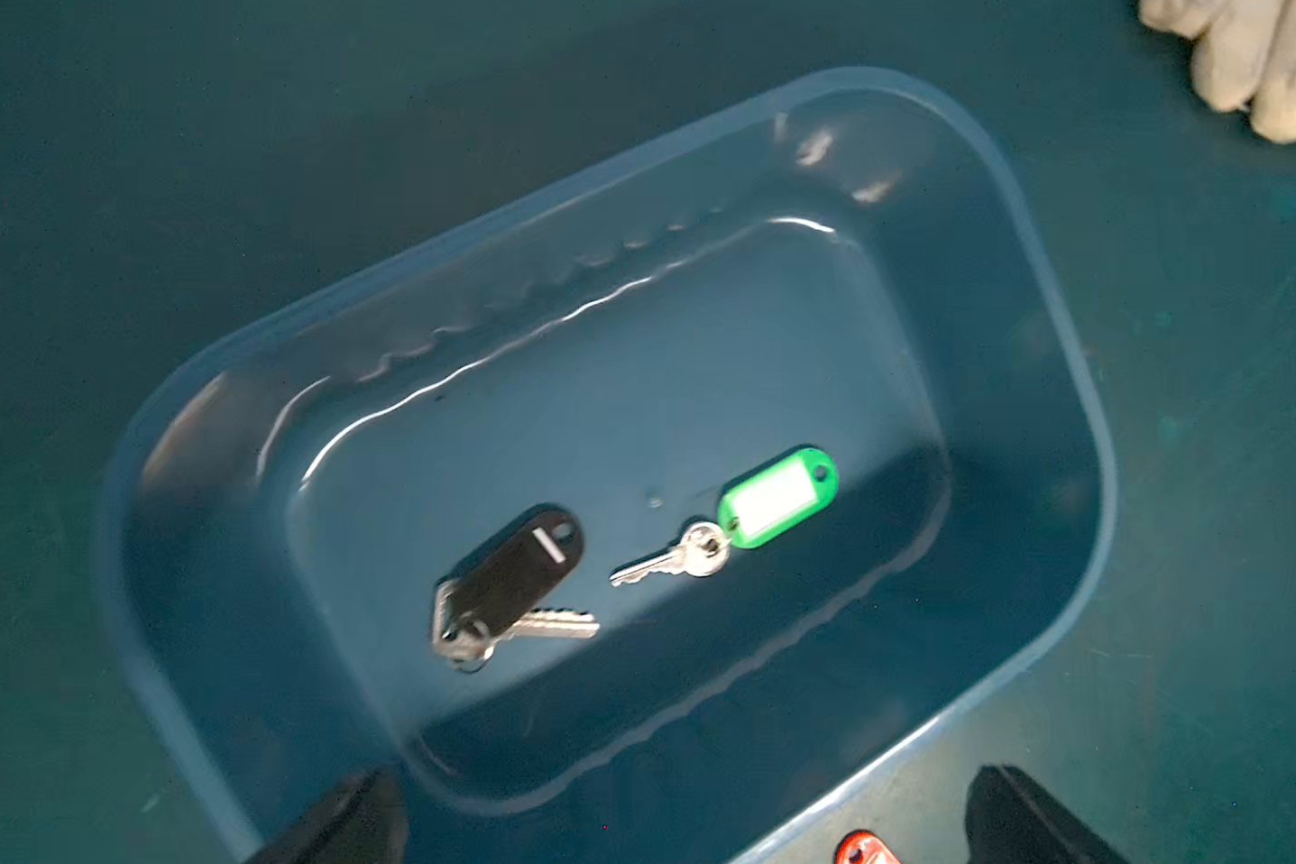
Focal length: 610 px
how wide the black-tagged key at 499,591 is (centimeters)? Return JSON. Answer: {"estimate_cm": 2.3}
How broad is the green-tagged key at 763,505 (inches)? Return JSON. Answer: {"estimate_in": 0.9}
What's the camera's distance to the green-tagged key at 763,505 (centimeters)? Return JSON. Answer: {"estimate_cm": 21.9}
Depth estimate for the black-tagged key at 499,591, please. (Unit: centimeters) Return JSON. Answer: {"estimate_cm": 20.0}
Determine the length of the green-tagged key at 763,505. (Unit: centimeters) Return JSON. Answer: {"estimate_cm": 4.8}
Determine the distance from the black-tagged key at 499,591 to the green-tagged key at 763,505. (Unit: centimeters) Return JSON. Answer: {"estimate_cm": 9.5}
